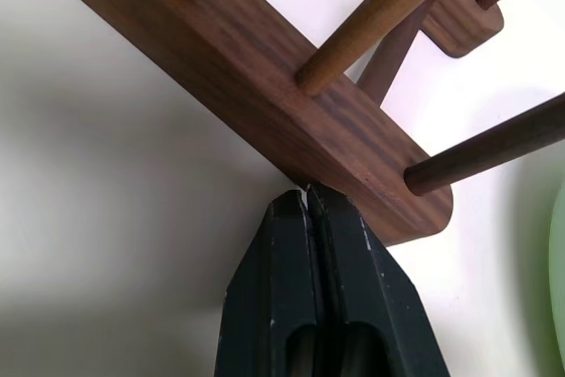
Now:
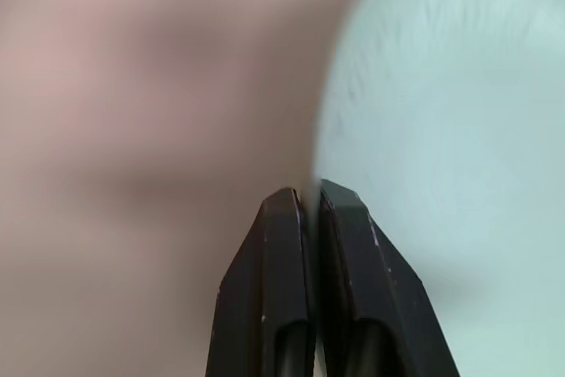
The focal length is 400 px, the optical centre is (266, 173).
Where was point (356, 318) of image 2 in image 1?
on the gripper
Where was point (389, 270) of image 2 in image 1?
on the gripper
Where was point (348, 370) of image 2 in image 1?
on the gripper
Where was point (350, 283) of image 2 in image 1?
on the gripper
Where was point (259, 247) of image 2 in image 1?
on the gripper
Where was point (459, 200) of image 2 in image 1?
out of view
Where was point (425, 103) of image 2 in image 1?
out of view
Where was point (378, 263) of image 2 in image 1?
on the gripper
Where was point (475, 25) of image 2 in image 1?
out of view
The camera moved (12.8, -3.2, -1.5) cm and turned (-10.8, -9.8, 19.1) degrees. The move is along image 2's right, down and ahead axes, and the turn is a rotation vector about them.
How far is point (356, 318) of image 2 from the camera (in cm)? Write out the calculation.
In image 1: it moves with the camera, so can't triangulate
Depth by eye ≈ 6.0 cm
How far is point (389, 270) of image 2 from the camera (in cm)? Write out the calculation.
In image 1: it moves with the camera, so can't triangulate
Depth by eye ≈ 6.6 cm
